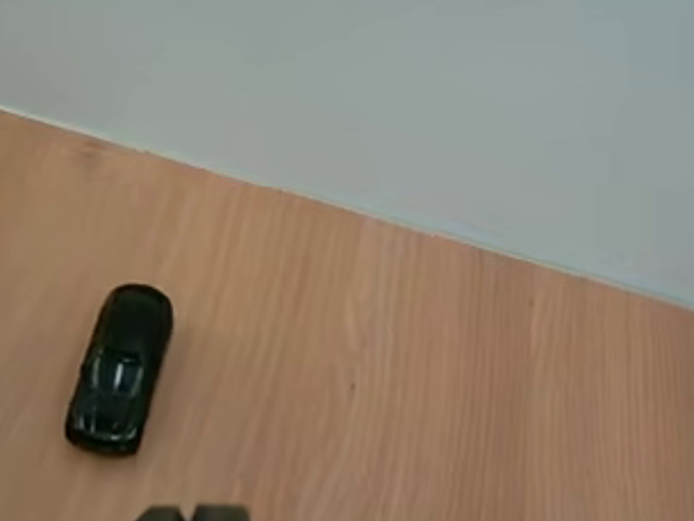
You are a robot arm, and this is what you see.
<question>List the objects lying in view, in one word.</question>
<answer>Car</answer>
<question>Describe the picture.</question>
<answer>A black toy car sits on a wood-grain surface beside a plain pale grey area, with dark gripper tips just visible at the bottom edge.</answer>
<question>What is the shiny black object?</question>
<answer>It is a small toy car.</answer>
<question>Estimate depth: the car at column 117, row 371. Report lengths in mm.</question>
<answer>308</answer>
